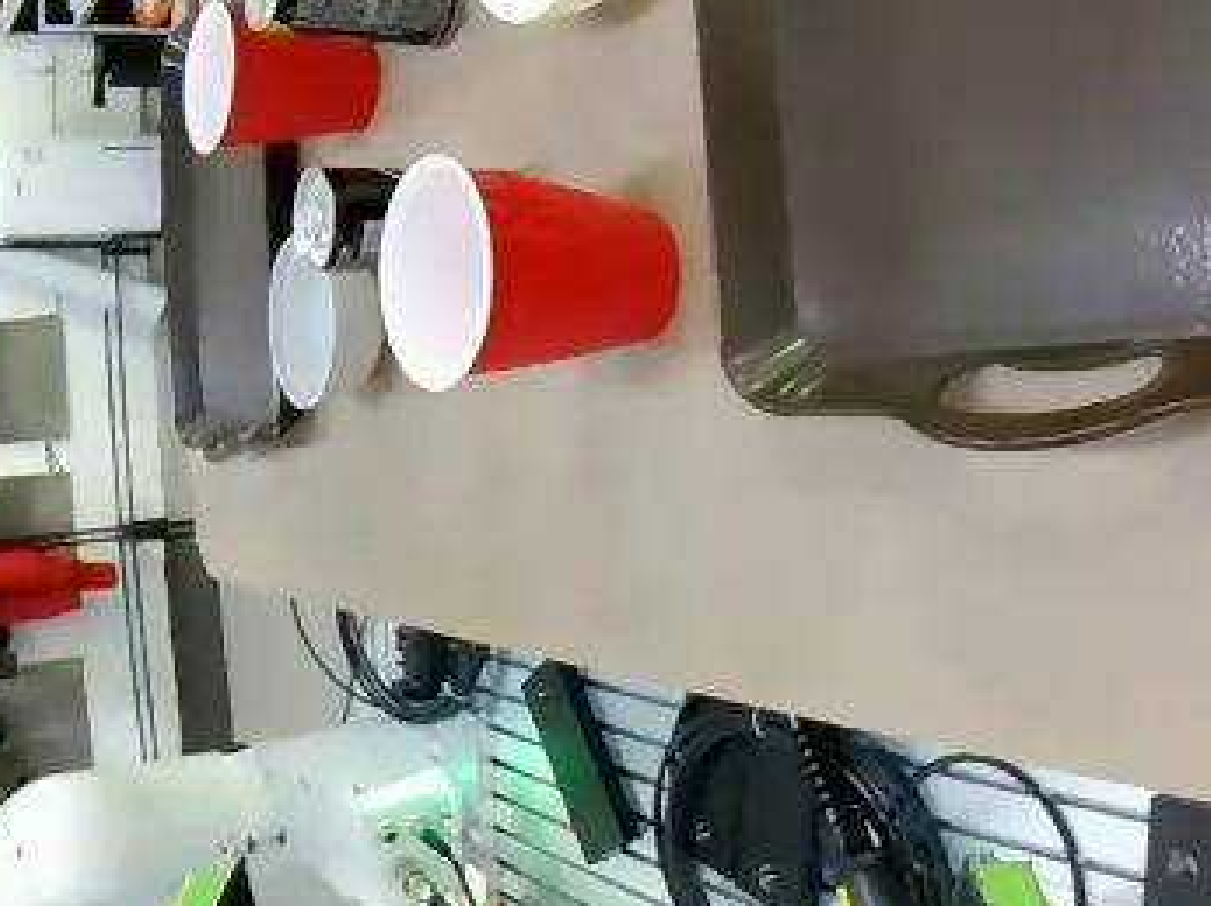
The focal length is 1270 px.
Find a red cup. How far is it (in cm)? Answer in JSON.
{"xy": [509, 274], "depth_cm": 49.2}
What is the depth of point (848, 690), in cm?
49.5
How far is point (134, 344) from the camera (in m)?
3.782
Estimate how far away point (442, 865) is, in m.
1.051
